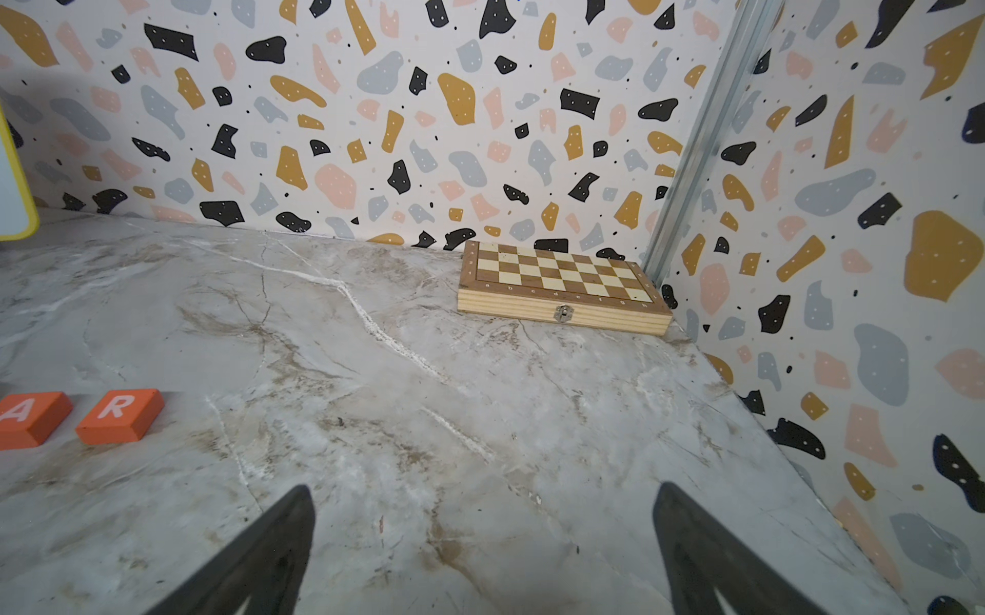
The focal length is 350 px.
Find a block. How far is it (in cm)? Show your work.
Location: (124, 413)
Edge pixels: (118, 390), (122, 442)
Span in the image = √((122 − 118)² + (442 − 390)²) = 52 px
Actual span ≈ 3.4 cm
Distance from the camera = focal length × actual span ÷ span in the image = 350 × 3.4 ÷ 52 = 22.9 cm
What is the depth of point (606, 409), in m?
0.30
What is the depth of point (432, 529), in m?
0.20
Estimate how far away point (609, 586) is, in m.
0.19
